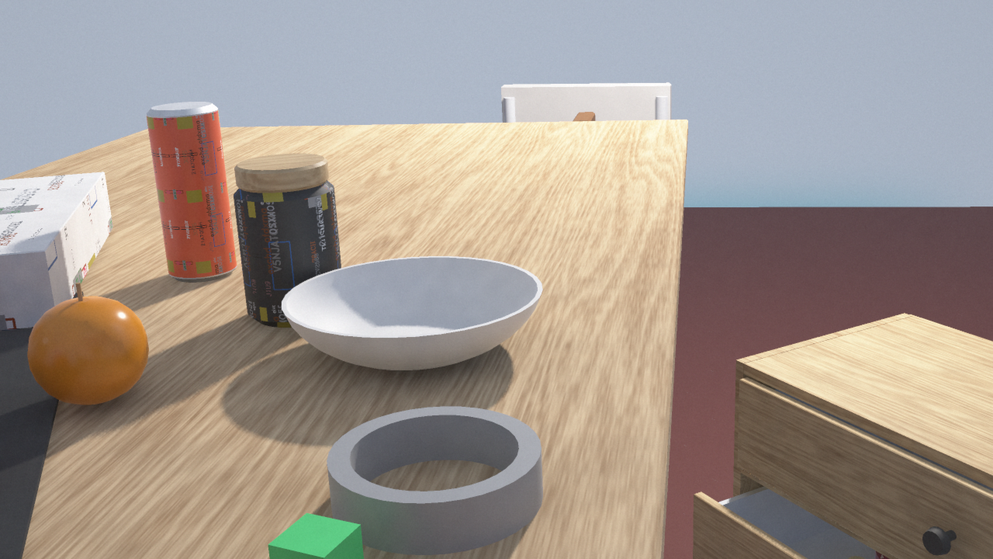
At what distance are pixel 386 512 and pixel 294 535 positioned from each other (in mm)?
43

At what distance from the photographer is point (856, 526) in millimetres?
1165

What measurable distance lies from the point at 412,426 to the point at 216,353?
21.6 cm

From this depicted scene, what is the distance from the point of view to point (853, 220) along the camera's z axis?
4.575m

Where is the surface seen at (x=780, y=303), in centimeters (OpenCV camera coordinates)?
(94.8, 8.2, 358.0)

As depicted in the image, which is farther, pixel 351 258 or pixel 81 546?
pixel 351 258

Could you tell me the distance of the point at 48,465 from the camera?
53.9 centimetres

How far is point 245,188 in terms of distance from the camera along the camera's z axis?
2.293 ft

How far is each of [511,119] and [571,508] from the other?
7.413 feet

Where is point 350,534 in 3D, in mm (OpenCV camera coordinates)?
(-56, 98, 413)

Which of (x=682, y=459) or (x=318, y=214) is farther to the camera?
(x=682, y=459)

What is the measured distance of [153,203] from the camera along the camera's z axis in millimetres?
1115

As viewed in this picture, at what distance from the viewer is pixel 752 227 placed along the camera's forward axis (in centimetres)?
452.8

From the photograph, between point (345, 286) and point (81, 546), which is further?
point (345, 286)

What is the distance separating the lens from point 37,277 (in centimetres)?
72.8

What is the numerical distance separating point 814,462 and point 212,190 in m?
0.744

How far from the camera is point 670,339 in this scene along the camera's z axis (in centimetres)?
66.9
